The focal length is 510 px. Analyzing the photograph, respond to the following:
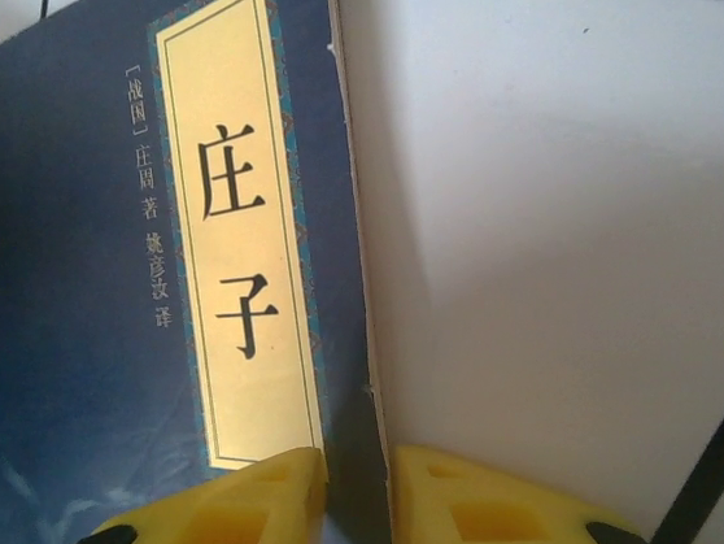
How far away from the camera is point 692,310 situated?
66 millimetres

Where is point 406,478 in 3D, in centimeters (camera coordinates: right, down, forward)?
(0.7, 3.2, 7.8)

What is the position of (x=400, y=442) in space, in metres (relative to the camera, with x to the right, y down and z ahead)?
(0.007, 0.031, 0.091)

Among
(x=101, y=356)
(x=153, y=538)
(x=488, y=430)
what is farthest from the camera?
(x=101, y=356)

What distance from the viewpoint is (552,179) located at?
7.4 cm

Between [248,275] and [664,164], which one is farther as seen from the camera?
[248,275]

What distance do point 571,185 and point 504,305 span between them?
0.066ft

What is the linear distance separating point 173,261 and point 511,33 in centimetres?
7.3

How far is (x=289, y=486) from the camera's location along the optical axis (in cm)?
7.3

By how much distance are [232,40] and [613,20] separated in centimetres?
6.3

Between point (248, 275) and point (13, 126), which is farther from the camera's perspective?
point (13, 126)

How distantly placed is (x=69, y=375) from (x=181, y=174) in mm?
58

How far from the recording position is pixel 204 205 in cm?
9.8

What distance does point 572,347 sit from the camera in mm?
74

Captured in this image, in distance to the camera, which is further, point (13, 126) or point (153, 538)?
point (13, 126)

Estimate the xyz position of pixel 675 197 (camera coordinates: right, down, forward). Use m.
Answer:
(0.040, -0.009, 0.066)

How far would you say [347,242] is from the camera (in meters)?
0.09

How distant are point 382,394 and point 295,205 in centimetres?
3.7

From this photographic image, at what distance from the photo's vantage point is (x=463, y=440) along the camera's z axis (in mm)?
84

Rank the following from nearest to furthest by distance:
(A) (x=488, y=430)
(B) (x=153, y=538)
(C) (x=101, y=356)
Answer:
(B) (x=153, y=538), (A) (x=488, y=430), (C) (x=101, y=356)

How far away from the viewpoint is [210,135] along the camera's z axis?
0.315ft

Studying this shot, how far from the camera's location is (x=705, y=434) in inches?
2.58

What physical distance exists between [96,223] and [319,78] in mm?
62
